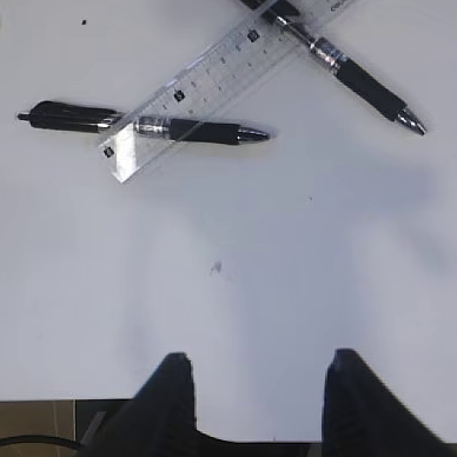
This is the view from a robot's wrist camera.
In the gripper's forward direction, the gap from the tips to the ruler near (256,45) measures 21.7 cm.
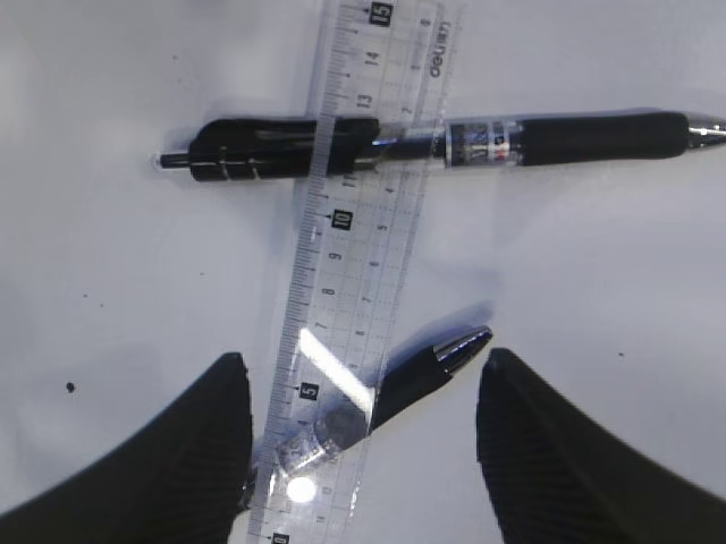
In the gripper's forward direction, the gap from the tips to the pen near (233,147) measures 4.1 cm.
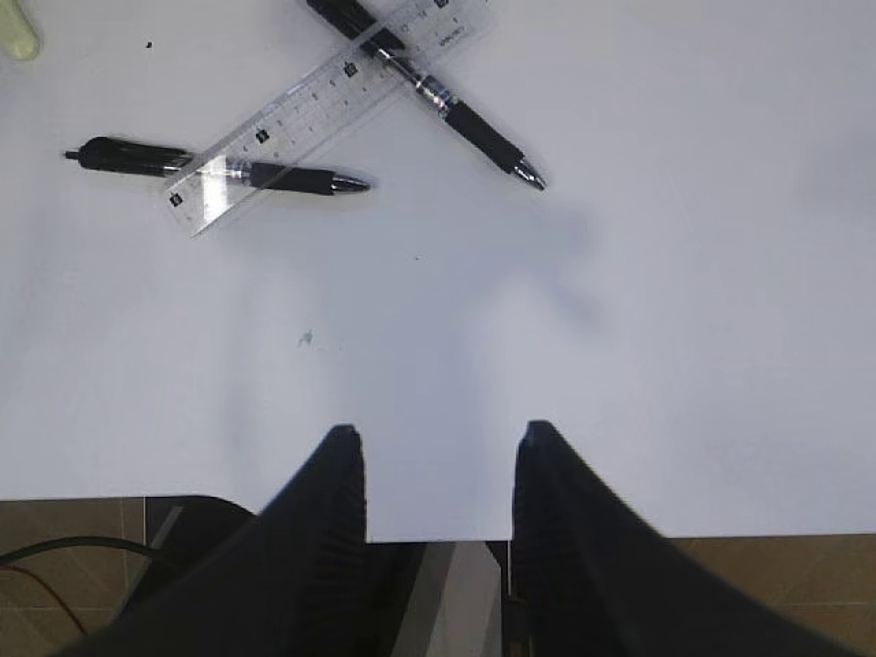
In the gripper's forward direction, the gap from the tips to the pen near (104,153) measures 22.1 cm.
